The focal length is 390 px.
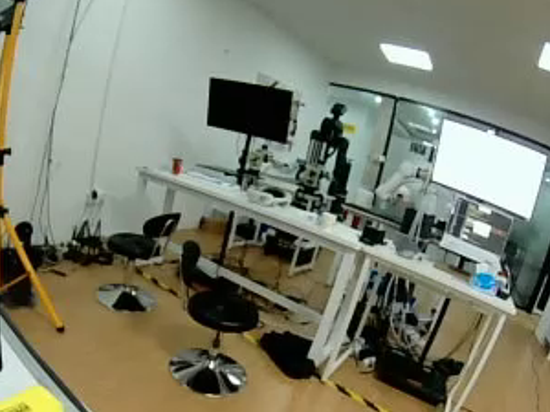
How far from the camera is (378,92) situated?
549.0 cm

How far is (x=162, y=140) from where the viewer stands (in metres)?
3.342

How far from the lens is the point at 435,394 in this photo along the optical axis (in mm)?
1913

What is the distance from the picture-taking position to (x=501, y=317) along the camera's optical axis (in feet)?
4.733

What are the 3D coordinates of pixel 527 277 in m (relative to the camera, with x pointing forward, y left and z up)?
(4.791, -3.805, -0.855)

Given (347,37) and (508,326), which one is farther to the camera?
(347,37)

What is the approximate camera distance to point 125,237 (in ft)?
7.185

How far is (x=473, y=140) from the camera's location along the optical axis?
1842 mm

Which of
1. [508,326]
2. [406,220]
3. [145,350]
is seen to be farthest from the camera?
[508,326]

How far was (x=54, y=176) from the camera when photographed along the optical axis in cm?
247.5

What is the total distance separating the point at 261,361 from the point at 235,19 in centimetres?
338.1

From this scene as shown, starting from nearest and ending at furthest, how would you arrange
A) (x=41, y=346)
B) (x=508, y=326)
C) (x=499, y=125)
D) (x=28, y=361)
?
(x=28, y=361)
(x=41, y=346)
(x=508, y=326)
(x=499, y=125)

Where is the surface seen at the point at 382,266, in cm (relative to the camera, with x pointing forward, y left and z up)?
(171.2, -49.7, -26.0)

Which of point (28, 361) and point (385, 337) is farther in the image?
point (385, 337)

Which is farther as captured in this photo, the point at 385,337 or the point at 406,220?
the point at 406,220

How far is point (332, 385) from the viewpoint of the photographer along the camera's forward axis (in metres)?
1.868

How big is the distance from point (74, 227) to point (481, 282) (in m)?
2.761

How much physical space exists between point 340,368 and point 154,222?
4.340 feet

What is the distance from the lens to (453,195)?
1.949m

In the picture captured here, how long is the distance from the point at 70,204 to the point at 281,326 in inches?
71.06

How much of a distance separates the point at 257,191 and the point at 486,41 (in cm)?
282.2

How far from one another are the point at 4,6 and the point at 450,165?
256.8 cm

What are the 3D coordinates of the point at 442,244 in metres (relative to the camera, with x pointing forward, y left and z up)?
(1.899, -0.891, -0.170)
